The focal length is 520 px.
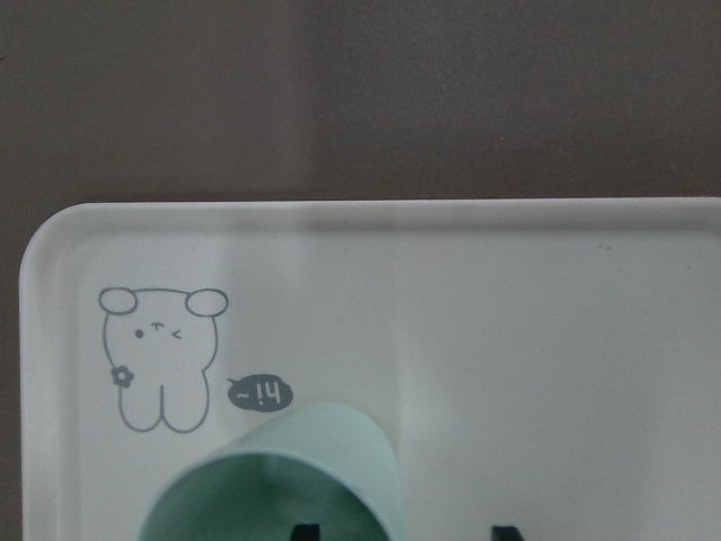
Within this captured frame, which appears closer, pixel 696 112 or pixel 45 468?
pixel 696 112

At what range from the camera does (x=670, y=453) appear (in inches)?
7.92

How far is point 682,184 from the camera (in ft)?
0.66

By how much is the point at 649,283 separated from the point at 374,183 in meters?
0.12

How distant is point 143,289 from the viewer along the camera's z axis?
0.749 ft

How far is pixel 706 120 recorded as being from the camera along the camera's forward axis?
20.0cm

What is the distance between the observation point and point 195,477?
20.6 cm

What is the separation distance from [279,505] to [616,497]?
0.14 metres

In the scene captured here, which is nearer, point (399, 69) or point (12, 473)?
point (399, 69)

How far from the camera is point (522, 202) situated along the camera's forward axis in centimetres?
20.4

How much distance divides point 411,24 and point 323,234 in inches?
3.70

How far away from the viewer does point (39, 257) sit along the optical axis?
225 millimetres

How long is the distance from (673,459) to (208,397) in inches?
7.47

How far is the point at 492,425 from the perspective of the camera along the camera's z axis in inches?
8.27

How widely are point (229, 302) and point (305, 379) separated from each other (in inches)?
1.83

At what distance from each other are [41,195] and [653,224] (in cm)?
26.3

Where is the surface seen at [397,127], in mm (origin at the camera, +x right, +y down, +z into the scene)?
(15, -58, 216)

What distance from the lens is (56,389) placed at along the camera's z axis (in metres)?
0.23

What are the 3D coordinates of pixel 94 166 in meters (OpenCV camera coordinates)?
(-0.120, -0.046, 0.234)

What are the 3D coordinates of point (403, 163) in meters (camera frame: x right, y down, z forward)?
(0.018, -0.043, 0.216)

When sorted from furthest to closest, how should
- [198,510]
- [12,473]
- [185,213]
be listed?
[12,473] > [185,213] > [198,510]

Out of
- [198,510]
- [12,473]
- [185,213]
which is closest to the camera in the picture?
[198,510]

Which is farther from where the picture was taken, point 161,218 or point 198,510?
point 161,218
